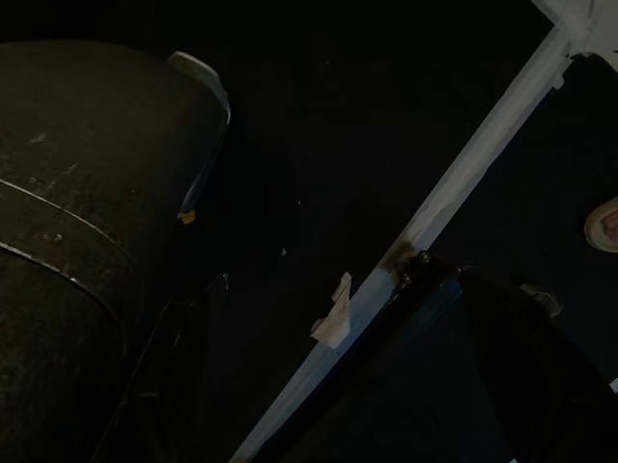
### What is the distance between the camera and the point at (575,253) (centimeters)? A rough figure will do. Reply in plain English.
I'd say 61 cm.

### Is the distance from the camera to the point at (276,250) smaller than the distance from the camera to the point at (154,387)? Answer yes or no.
no

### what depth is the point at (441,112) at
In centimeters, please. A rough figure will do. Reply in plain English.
Somewhere near 54 cm.

